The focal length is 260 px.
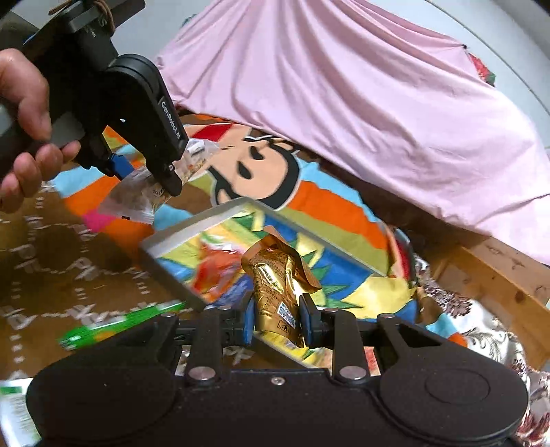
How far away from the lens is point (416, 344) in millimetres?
73

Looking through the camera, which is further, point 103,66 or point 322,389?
point 103,66

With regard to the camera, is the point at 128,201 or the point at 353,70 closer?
the point at 128,201

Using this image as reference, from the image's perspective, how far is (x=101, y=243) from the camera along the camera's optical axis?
262 millimetres

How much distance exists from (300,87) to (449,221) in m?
0.572

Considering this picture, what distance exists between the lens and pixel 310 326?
0.102 metres

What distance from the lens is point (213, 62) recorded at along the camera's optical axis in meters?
0.737

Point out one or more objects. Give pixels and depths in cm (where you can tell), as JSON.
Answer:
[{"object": "shallow grey tray", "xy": [192, 228], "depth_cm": 37.6}, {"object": "green packet", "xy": [120, 326]}, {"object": "rumpled pink sheet", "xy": [343, 103], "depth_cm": 63.8}, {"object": "bright striped cartoon blanket", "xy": [330, 203], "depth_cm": 54.8}]

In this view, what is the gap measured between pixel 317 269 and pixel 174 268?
230 mm

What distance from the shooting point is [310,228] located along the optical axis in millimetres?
501

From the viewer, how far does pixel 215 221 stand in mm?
422

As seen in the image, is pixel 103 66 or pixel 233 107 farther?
pixel 233 107

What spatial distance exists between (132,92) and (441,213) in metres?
0.680

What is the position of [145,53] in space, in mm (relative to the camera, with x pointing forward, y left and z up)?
(885, 649, 897)

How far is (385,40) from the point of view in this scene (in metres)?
0.581

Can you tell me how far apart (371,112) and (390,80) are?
142 mm

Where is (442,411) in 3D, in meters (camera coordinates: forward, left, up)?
(0.036, -0.035, -0.037)

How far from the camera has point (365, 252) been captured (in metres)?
0.504
